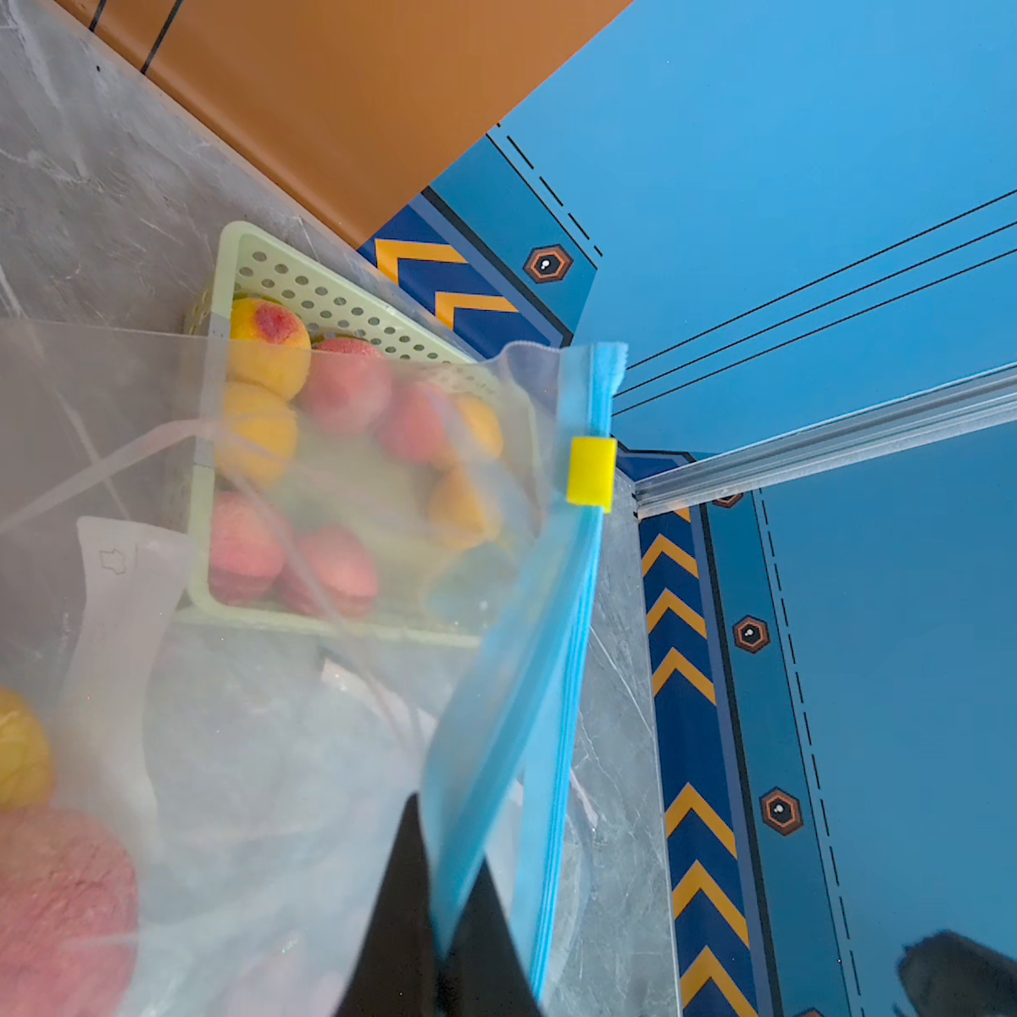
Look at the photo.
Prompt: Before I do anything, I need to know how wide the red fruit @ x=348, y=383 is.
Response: 5.6 centimetres

